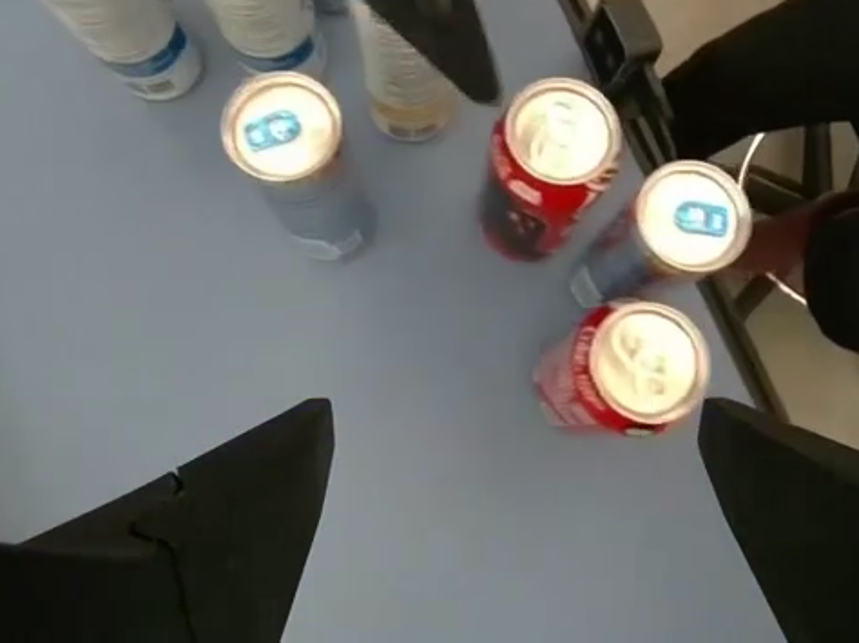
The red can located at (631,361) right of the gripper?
yes
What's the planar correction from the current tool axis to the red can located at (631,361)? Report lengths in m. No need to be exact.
right by 0.06 meters, down by 0.05 meters
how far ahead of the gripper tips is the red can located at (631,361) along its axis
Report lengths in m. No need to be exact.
around 0.14 meters
